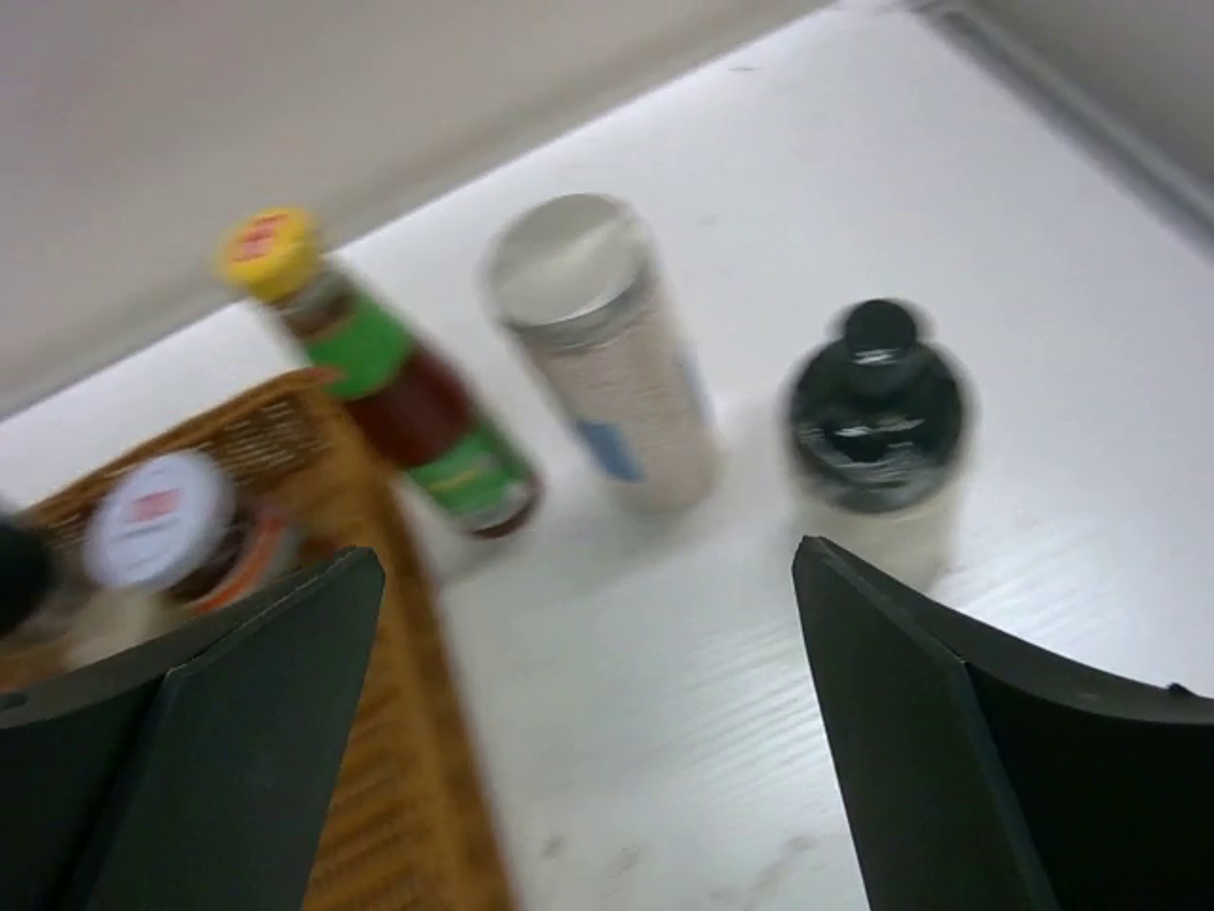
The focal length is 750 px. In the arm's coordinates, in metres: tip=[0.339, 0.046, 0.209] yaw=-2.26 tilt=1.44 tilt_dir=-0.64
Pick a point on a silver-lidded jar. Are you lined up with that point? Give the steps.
Silver-lidded jar: at (571, 274)
Where the gripper would land, going straight down: (747, 743)
Offset right in the image ≈ -0.020 m
Offset up in the image ≈ 0.120 m
Image right, in the arm's axes = (cos(yaw), sin(yaw)) = (cos(-2.26), sin(-2.26)) = (-0.636, -0.772)
Image up, in the arm's axes = (-sin(yaw), cos(yaw)) = (0.772, -0.636)
Move = offset right * image right + offset up * image up = -0.020 * (-0.636, -0.772) + 0.120 * (0.772, -0.636) = (0.105, -0.061) m
New position = tip + move = (0.339, 0.046) + (0.105, -0.061) = (0.444, -0.015) m
Distance to move = sqrt(0.105^2 + (-0.061)^2) = 0.121 m
Lined up (within 0.02 m)? 0.121 >= 0.02, so no
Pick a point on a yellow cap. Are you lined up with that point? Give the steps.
Yellow cap: at (268, 255)
Where the gripper would land, going straight down: (747, 743)
Offset right in the image ≈ -0.105 m
Offset up in the image ≈ 0.117 m
Image right, in the arm's axes = (cos(yaw), sin(yaw)) = (cos(-2.26), sin(-2.26)) = (-0.636, -0.772)
Image up, in the arm's axes = (-sin(yaw), cos(yaw)) = (0.772, -0.636)
Move = offset right * image right + offset up * image up = -0.105 * (-0.636, -0.772) + 0.117 * (0.772, -0.636) = (0.157, 0.007) m
New position = tip + move = (0.339, 0.046) + (0.157, 0.007) = (0.496, 0.053) m
Distance to move = sqrt(0.157^2 + 0.007^2) = 0.157 m
Lined up (within 0.02 m)? 0.157 >= 0.02, so no
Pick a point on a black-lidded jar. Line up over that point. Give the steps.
Black-lidded jar: at (879, 412)
Where the gripper would land, going straight down: (747, 743)
Offset right in the image ≈ 0.066 m
Offset up in the image ≈ 0.067 m
Image right, in the arm's axes = (cos(yaw), sin(yaw)) = (cos(-2.26), sin(-2.26)) = (-0.636, -0.772)
Image up, in the arm's axes = (-sin(yaw), cos(yaw)) = (0.772, -0.636)
Move = offset right * image right + offset up * image up = 0.066 * (-0.636, -0.772) + 0.067 * (0.772, -0.636) = (0.010, -0.094) m
New position = tip + move = (0.339, 0.046) + (0.010, -0.094) = (0.349, -0.048) m
Distance to move = sqrt(0.010^2 + (-0.094)^2) = 0.095 m
Already lined up (within 0.02 m)? 0.095 >= 0.02, so no
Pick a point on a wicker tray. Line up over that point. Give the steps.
Wicker tray: at (289, 445)
Where the gripper would land, going straight down: (747, 743)
Offset right in the image ≈ -0.234 m
Offset up in the image ≈ 0.167 m
Image right, in the arm's axes = (cos(yaw), sin(yaw)) = (cos(-2.26), sin(-2.26)) = (-0.636, -0.772)
Image up, in the arm's axes = (-sin(yaw), cos(yaw)) = (0.772, -0.636)
Move = offset right * image right + offset up * image up = -0.234 * (-0.636, -0.772) + 0.167 * (0.772, -0.636) = (0.278, 0.074) m
New position = tip + move = (0.339, 0.046) + (0.278, 0.074) = (0.617, 0.120) m
Distance to move = sqrt(0.278^2 + 0.074^2) = 0.288 m
Already lined up (within 0.02 m)? 0.288 >= 0.02, so no
